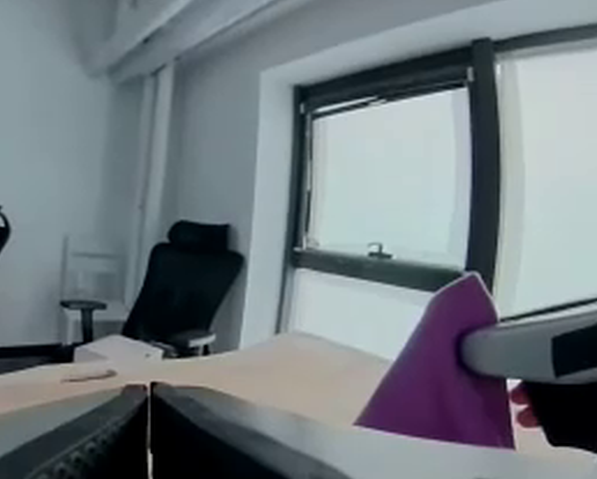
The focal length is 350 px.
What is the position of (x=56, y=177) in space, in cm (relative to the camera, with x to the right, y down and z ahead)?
(-143.5, -38.5, 175.9)

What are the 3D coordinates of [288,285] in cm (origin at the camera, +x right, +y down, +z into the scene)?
(-4.8, 23.6, 186.5)

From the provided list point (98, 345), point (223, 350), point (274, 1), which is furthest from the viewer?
point (223, 350)

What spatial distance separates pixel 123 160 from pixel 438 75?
6.158 feet

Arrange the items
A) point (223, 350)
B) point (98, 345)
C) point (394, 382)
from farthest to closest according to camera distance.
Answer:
1. point (223, 350)
2. point (98, 345)
3. point (394, 382)

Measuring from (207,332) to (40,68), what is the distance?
1.888 m

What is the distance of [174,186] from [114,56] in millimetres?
872

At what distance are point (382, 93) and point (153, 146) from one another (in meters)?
1.235

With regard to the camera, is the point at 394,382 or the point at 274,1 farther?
the point at 274,1

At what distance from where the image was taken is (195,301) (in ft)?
5.138

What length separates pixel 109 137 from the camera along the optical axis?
2024mm

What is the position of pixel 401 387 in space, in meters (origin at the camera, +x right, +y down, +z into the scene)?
(0.060, 0.079, 0.200)

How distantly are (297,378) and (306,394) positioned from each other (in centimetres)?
7.8

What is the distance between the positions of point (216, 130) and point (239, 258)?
28.10 inches

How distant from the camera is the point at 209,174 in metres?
1.853

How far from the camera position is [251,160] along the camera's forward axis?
168.5 cm

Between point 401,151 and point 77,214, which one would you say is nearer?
point 401,151

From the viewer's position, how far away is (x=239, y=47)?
1.712 meters

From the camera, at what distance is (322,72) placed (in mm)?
1693

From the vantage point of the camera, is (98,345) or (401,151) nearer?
(98,345)

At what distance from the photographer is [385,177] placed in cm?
165.7

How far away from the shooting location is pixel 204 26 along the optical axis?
1.472 metres

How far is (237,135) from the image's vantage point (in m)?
1.734
